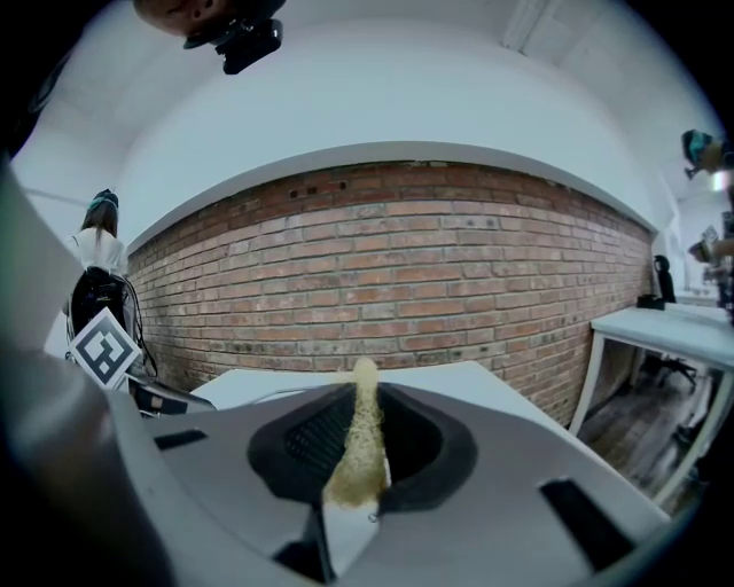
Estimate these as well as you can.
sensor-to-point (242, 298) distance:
60.3 centimetres.
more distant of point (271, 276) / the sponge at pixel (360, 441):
Point (271, 276).
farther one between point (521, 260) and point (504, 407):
Point (521, 260).
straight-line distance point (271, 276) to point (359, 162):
51.5 centimetres.
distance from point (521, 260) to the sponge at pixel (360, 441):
77.8 centimetres.
